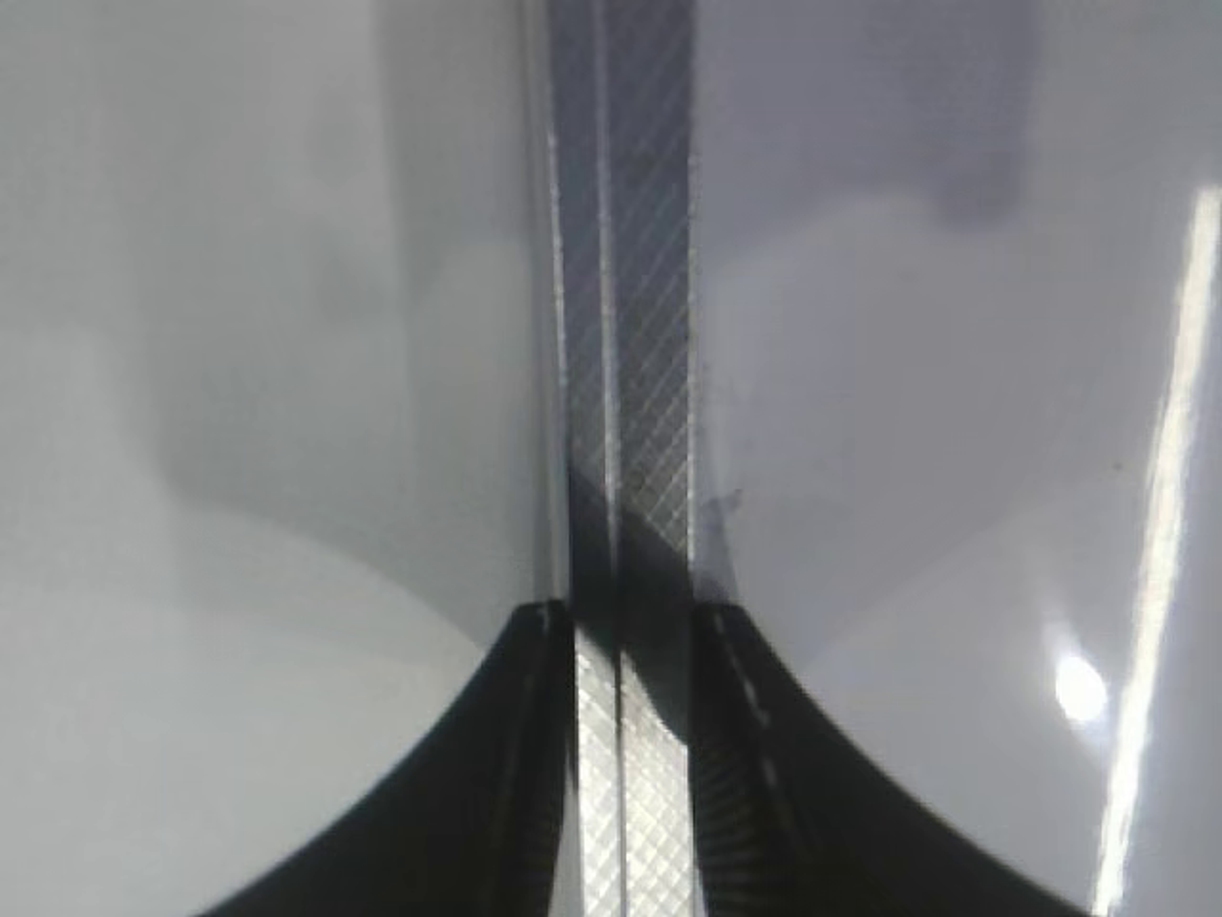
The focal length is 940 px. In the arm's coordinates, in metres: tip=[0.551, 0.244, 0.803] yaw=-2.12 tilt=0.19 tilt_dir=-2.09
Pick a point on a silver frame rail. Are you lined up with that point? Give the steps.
Silver frame rail: pixel (631, 383)
Going straight down, the gripper lands at: (619, 645)
Offset right in the image: about 0.001 m
Offset up in the image: about 0.036 m
Image right, in the arm's axes = (cos(yaw), sin(yaw)) = (cos(-2.12), sin(-2.12)) = (-0.522, -0.853)
Image up, in the arm's axes = (-sin(yaw), cos(yaw)) = (0.853, -0.522)
Move = offset right * image right + offset up * image up = 0.001 * (-0.522, -0.853) + 0.036 * (0.853, -0.522) = (0.030, -0.020) m
Target = tip + move = (0.551, 0.244) + (0.030, -0.020) = (0.581, 0.224) m
Length of the move = sqrt(0.030^2 + (-0.020)^2) = 0.036 m
Lined up (within 0.02 m)? 0.036 >= 0.02, so no
